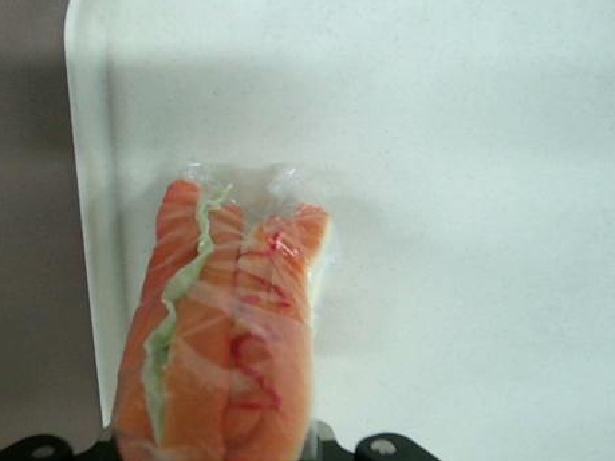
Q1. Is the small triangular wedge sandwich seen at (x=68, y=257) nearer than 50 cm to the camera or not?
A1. no small triangular wedge sandwich in this image

Q2. Which of pixel (x=390, y=196) and the sandwich seen at (x=223, y=343) is at the front, depth-wise?
A2. the sandwich seen at (x=223, y=343)

Q3. Quick one: depth of pixel (x=209, y=371)?
A3. approx. 10.5 cm

Q4. How far back from the lens is pixel (x=194, y=397)?
A4. approx. 10.1 cm

